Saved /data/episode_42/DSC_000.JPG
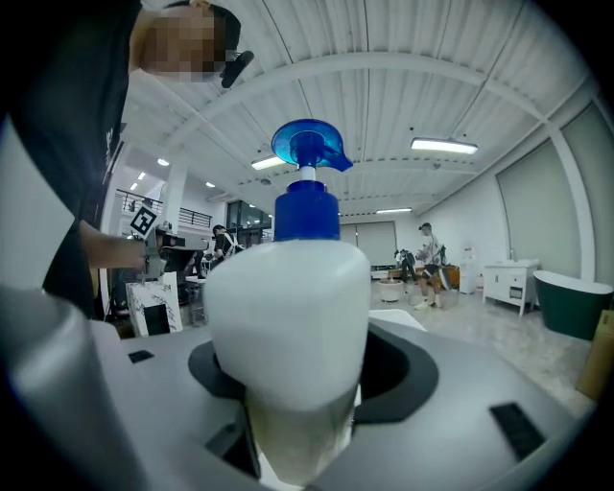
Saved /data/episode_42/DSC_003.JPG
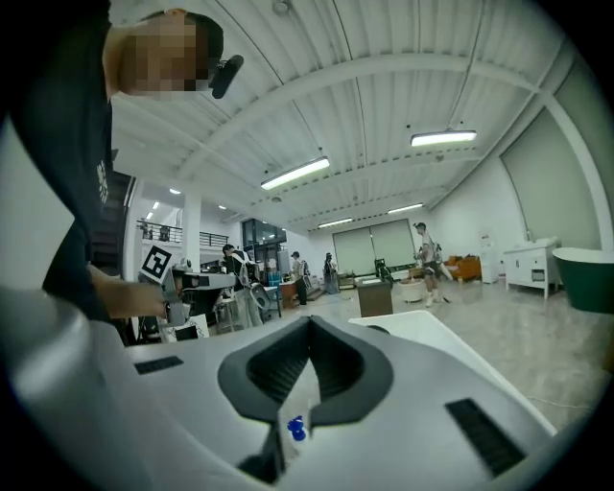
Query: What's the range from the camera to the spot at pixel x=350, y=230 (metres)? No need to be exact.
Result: 5.4 m
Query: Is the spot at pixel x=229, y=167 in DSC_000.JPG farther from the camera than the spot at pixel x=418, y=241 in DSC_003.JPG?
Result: no
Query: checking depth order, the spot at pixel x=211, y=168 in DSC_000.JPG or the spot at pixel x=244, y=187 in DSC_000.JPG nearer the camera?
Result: the spot at pixel x=211, y=168 in DSC_000.JPG
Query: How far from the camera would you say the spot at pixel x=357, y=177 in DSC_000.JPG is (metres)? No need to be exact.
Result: 3.1 m
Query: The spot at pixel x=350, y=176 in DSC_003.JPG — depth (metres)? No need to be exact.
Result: 2.6 m
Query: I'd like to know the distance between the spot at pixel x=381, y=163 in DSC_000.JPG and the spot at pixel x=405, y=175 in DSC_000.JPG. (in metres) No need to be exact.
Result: 1.0 m
